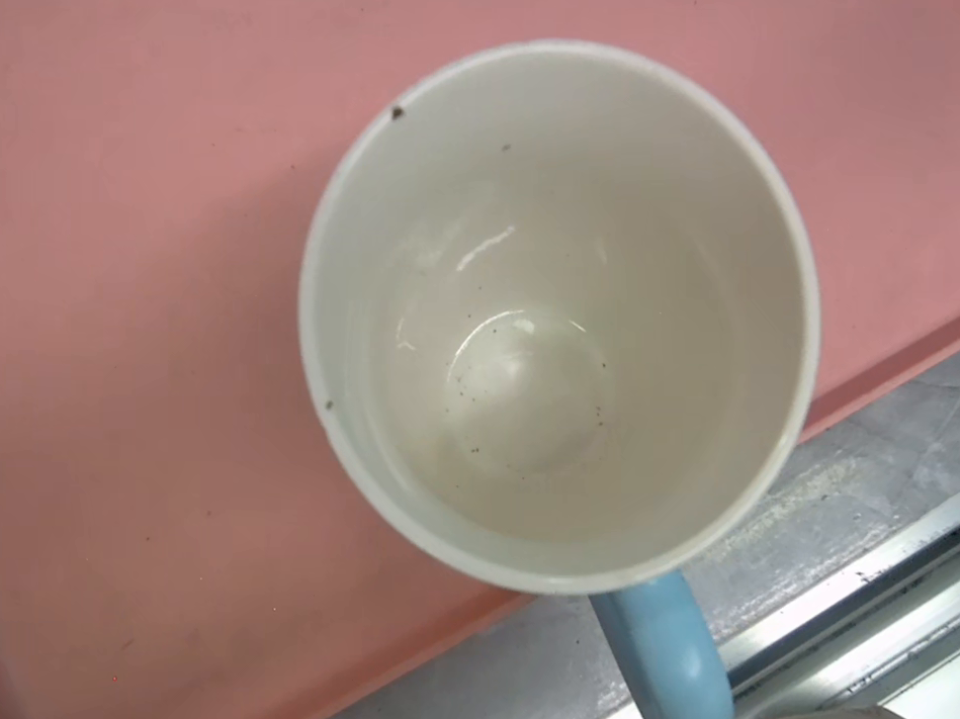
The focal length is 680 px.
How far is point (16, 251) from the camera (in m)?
0.207
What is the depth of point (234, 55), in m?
0.216
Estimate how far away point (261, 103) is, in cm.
21.5
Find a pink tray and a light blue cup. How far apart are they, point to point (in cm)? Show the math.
Pink tray: pixel (6, 267), depth ≈ 20.7 cm
Light blue cup: pixel (557, 320), depth ≈ 20.1 cm
Difference in the image plane ≈ 16.7 cm
Depth difference = 20.7 − 20.1 = 0.6 cm
Distance = √(difference in the image plane² + depth difference²) = √(16.7² + 0.6²) = 16.7 cm
